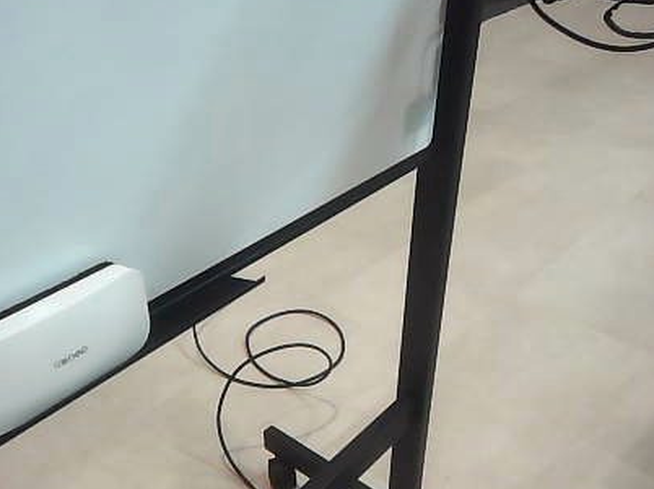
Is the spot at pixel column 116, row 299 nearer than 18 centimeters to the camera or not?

No

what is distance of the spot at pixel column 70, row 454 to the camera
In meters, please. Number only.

1.255

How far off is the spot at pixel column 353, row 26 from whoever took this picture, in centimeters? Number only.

57.3

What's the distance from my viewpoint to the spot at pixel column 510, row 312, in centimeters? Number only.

162.1

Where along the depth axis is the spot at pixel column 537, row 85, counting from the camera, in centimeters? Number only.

282.4

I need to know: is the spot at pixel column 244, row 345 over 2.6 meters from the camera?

No

